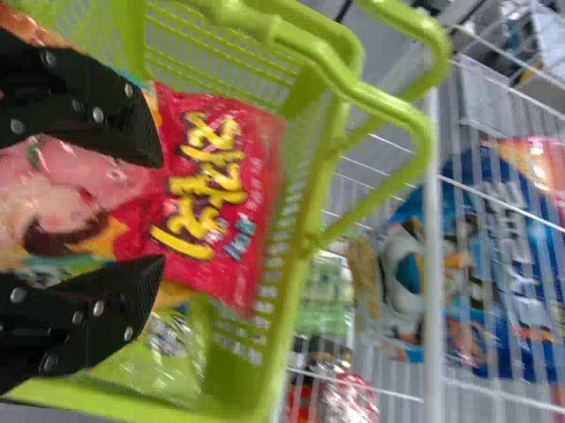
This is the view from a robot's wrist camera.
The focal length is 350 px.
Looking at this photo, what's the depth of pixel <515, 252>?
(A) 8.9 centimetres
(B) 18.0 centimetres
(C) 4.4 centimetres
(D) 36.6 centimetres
(D) 36.6 centimetres
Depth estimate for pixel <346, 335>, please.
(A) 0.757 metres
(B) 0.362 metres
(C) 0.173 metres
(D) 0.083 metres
(A) 0.757 metres
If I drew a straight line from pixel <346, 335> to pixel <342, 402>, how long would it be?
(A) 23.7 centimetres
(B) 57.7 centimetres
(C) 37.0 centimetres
(A) 23.7 centimetres
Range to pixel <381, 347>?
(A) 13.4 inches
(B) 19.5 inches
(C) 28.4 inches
(B) 19.5 inches
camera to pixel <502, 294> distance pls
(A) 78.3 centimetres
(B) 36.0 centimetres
(B) 36.0 centimetres
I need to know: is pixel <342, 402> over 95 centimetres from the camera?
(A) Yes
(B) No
(B) No
